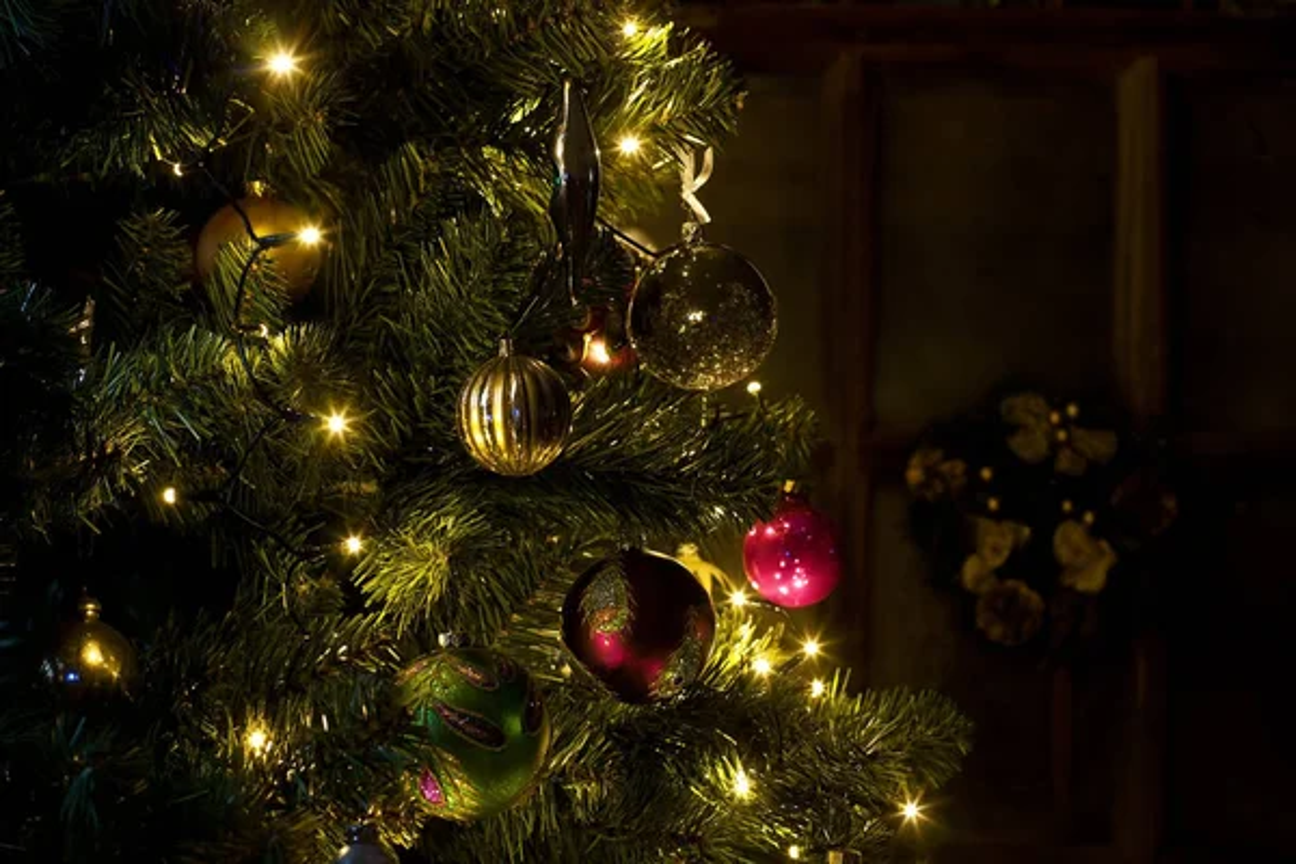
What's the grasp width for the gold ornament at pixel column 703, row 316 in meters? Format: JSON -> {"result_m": 0.08}
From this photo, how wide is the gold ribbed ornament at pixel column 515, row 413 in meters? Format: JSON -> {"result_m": 0.06}
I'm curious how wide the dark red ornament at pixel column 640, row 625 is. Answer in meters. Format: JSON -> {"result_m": 0.08}
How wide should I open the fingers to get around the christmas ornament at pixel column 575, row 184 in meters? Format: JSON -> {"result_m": 0.02}
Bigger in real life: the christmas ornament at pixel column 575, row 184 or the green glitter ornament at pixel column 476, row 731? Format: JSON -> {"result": "christmas ornament"}
